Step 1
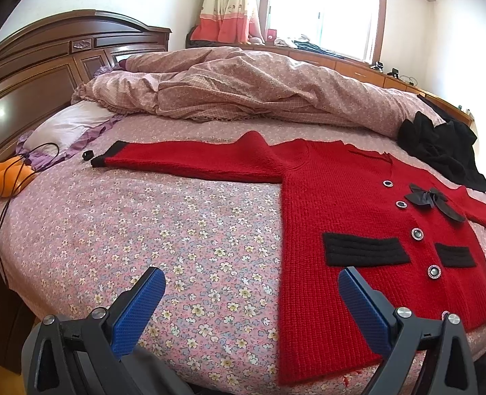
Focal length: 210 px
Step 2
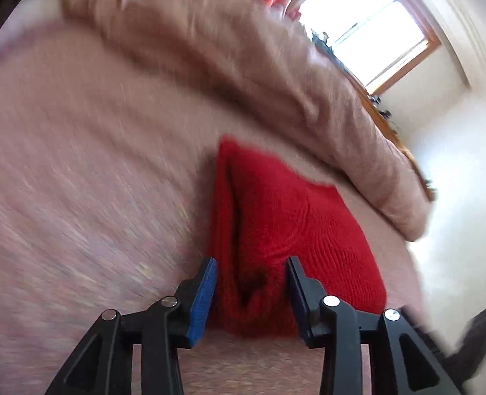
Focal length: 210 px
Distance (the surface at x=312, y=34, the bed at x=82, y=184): 2.295 m.
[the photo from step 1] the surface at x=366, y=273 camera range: 0.185 m.
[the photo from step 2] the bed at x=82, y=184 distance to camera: 0.152 m.
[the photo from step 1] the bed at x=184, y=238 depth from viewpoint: 0.224 m.
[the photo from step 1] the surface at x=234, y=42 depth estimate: 1.862 m.
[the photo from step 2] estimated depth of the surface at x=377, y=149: 0.441 m.
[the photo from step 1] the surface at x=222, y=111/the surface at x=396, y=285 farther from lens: The surface at x=222, y=111.
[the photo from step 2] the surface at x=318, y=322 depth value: 0.066 m.
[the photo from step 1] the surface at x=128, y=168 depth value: 0.342 m.
